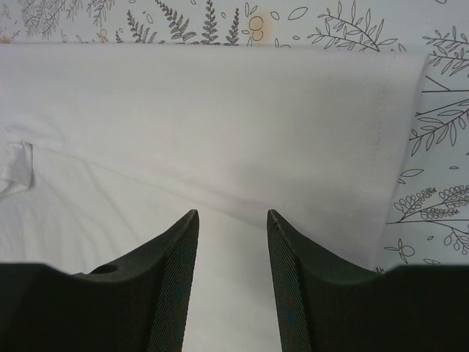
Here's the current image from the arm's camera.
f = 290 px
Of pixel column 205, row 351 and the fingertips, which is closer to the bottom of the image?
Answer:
Pixel column 205, row 351 is closer to the bottom edge than the fingertips.
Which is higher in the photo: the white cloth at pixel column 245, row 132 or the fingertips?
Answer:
The white cloth at pixel column 245, row 132 is higher in the photo.
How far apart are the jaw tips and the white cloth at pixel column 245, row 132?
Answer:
The gap is 5.7 cm.
